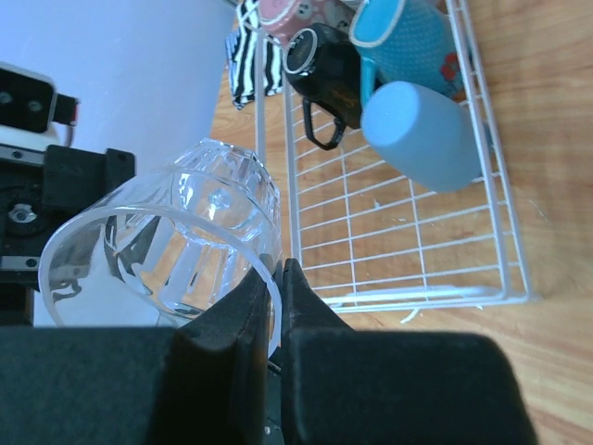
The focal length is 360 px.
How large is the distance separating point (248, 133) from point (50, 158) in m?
0.455

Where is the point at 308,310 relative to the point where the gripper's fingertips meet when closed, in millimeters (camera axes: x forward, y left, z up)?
(-59, -10, -3)

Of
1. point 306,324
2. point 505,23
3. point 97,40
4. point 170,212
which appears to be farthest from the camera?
point 97,40

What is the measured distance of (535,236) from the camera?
32.1 centimetres

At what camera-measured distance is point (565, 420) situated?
284 mm

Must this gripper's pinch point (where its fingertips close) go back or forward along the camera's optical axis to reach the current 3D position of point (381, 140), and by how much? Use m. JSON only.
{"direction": "forward", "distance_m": 0.127}

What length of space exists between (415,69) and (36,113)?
311 millimetres

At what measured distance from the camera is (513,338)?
1.047 ft

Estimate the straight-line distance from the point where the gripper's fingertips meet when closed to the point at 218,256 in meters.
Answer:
0.040

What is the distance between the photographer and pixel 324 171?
0.528 metres

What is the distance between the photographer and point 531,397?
0.303 metres

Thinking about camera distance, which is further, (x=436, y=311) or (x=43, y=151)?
(x=436, y=311)

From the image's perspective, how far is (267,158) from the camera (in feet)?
2.086

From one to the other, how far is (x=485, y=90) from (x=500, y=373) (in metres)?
0.358

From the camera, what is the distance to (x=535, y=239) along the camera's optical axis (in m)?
0.321

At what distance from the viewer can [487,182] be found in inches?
10.08

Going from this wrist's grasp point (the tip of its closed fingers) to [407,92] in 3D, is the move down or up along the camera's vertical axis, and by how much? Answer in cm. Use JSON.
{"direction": "up", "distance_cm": 11.4}

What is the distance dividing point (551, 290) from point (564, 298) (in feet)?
0.035

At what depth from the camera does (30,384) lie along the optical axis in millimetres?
31

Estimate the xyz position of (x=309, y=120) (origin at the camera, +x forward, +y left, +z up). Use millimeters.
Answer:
(403, -17, 111)

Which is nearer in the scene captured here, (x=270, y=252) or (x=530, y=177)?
(x=270, y=252)

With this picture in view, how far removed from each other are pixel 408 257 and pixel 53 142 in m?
0.360

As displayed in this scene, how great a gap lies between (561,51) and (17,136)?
469mm

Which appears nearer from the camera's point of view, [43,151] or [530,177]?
[43,151]

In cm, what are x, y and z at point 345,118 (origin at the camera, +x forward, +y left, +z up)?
(41.1, -5.9, 11.6)

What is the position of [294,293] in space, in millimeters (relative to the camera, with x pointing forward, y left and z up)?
(103, 0, -21)

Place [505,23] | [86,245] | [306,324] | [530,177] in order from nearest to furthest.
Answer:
[306,324], [86,245], [530,177], [505,23]
